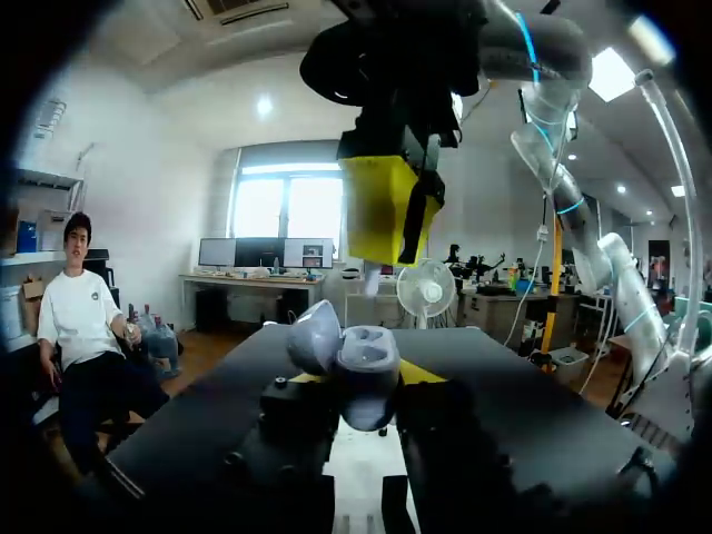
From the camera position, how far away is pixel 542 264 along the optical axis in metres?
2.715

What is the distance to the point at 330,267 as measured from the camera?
2514 millimetres

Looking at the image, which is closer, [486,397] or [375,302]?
[486,397]

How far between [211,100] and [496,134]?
3443mm

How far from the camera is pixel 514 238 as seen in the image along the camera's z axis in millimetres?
2739

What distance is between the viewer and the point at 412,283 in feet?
4.107

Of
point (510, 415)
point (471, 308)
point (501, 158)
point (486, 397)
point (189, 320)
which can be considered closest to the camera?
point (510, 415)

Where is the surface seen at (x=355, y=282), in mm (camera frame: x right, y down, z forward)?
(-109, 99, 2305)

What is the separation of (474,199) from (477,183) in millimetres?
255

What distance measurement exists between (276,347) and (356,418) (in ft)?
1.586

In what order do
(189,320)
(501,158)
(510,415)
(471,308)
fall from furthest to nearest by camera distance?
(501,158), (189,320), (471,308), (510,415)

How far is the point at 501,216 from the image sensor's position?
8.998 feet

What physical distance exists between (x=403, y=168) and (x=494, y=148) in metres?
3.642

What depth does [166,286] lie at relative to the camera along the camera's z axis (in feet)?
6.180

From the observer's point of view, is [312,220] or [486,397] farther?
[312,220]

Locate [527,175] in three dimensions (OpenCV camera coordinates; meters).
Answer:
(2.419, -1.451, 2.679)

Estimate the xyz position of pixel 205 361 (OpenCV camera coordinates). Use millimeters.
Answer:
(-1434, 792, 1611)

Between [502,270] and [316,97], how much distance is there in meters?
2.879

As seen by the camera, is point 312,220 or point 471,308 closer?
point 471,308

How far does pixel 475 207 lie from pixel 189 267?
12.278 ft

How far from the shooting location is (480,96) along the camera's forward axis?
1745 millimetres

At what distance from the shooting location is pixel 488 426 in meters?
0.233

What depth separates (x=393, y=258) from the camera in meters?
0.089
